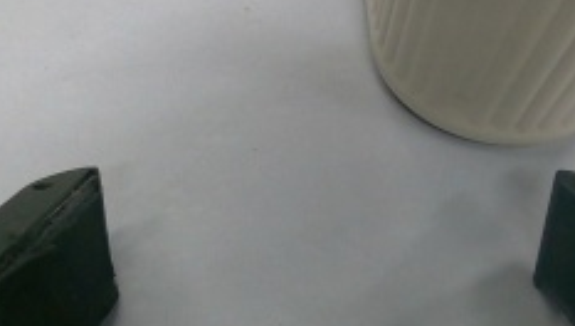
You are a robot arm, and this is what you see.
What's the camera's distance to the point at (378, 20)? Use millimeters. 120 millimeters.
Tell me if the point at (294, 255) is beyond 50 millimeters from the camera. Yep.
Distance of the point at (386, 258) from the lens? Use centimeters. 10.4 centimeters.
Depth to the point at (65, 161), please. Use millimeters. 114 millimeters.
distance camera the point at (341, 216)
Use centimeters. 10.8 centimeters.
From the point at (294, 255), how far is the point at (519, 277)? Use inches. 1.7 inches.
